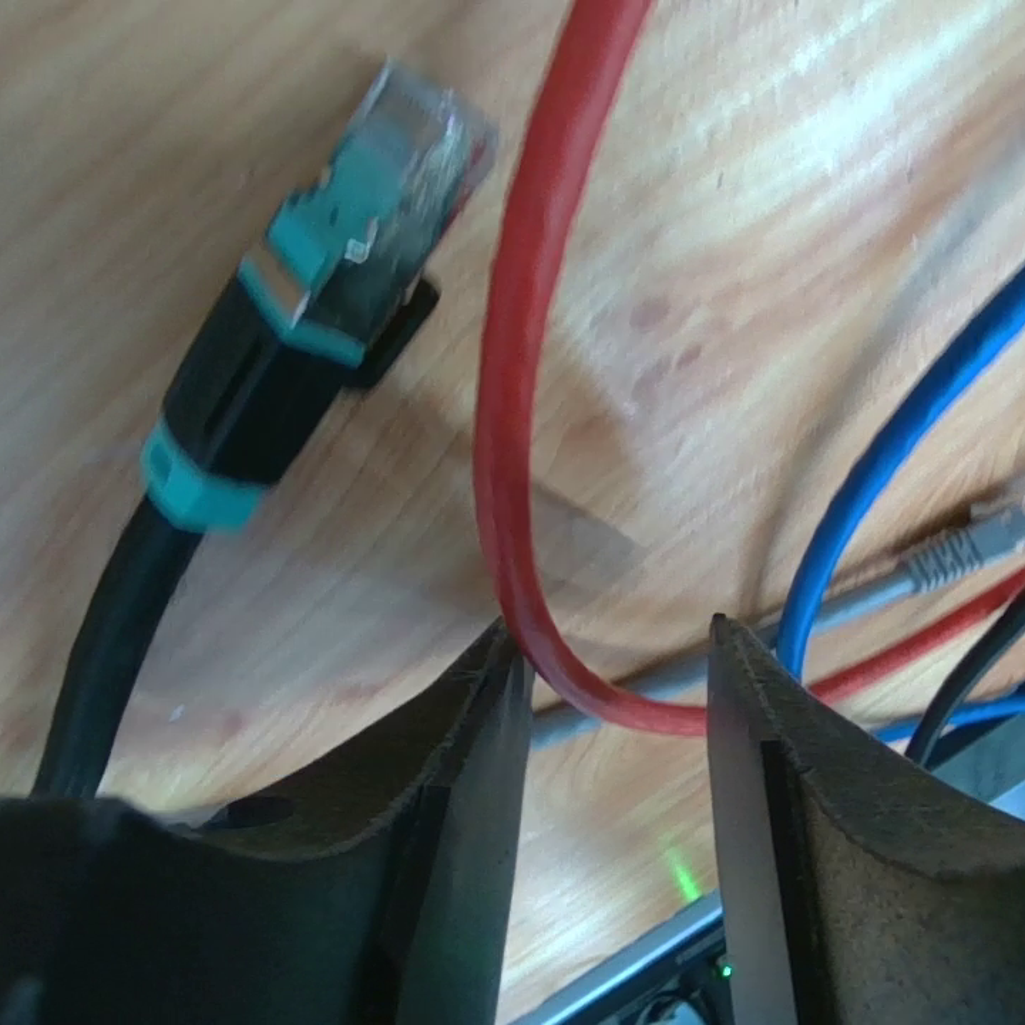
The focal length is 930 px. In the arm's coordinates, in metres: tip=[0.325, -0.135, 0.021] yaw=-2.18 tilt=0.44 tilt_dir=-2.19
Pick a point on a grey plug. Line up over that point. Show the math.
Grey plug: pixel (974, 545)
Spot straight below the gripper: (590, 584)
Gap right in the image ≈ 0.084 m
Gap up in the image ≈ -0.027 m (measured in the arm's xy plane; from this camera angle, the point appears above the landing spot)
Image right, in the arm's axes = (cos(yaw), sin(yaw)) = (cos(-2.18), sin(-2.18)) = (-0.572, -0.820)
Image up, in the arm's axes = (-sin(yaw), cos(yaw)) = (0.820, -0.572)
Move = gap right × image right + gap up × image up = 0.084 × (-0.572, -0.820) + (-0.027) × (0.820, -0.572) = (-0.070, -0.053) m
New position = tip + move = (0.325, -0.135) + (-0.070, -0.053) = (0.255, -0.188) m
Distance to move = √((-0.070)² + (-0.053)²) = 0.088 m
Lined up already (within 0.02 m)? 0.088 ≥ 0.02, so no
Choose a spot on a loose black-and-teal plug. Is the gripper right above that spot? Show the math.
Loose black-and-teal plug: pixel (343, 225)
Spot straight below the gripper: (590, 584)
Gap right in the image ≈ -0.028 m
Gap up in the image ≈ 0.083 m
Image right, in the arm's axes = (cos(yaw), sin(yaw)) = (cos(-2.18), sin(-2.18)) = (-0.572, -0.820)
Image up, in the arm's axes = (-sin(yaw), cos(yaw)) = (0.820, -0.572)
Move = gap right × image right + gap up × image up = -0.028 × (-0.572, -0.820) + 0.083 × (0.820, -0.572) = (0.084, -0.025) m
New position = tip + move = (0.325, -0.135) + (0.084, -0.025) = (0.409, -0.160) m
Distance to move = √(0.084² + (-0.025)²) = 0.088 m
Lined up (within 0.02 m)? 0.088 ≥ 0.02, so no
